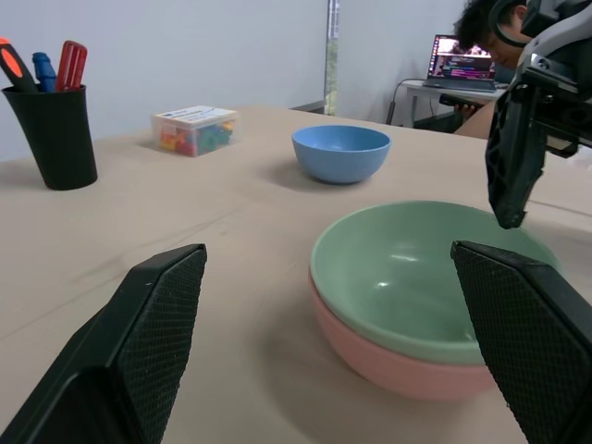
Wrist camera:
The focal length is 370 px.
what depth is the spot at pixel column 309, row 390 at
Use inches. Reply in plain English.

Measured from the camera, the spot at pixel column 309, row 390 is 8.3 in away.

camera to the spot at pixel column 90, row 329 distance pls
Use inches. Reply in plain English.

The depth of the spot at pixel column 90, row 329 is 2.4 in.

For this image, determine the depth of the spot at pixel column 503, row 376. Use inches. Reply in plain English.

From the lens, the spot at pixel column 503, row 376 is about 3.0 in away.

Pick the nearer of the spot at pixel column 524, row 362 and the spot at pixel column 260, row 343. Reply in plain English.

The spot at pixel column 524, row 362 and the spot at pixel column 260, row 343 differ in depth, and the closer of them is the spot at pixel column 524, row 362.

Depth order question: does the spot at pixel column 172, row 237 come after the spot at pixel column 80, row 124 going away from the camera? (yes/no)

no

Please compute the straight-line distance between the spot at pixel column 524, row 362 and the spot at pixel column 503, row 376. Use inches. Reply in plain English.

The distance from the spot at pixel column 524, row 362 to the spot at pixel column 503, row 376 is 0.3 in.

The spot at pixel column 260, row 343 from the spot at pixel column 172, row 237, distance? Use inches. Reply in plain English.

The 3D distance between the spot at pixel column 260, row 343 and the spot at pixel column 172, row 237 comes to 6.8 in.

